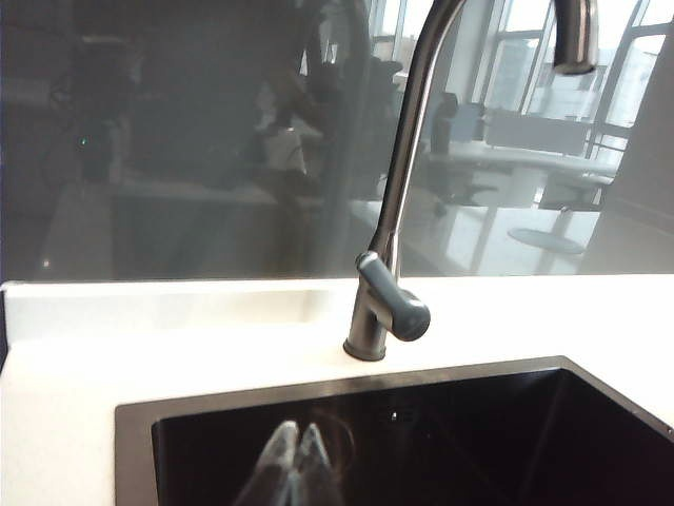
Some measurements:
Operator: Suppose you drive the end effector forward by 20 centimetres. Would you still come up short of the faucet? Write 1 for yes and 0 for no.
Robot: 1
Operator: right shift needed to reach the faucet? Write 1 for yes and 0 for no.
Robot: 1
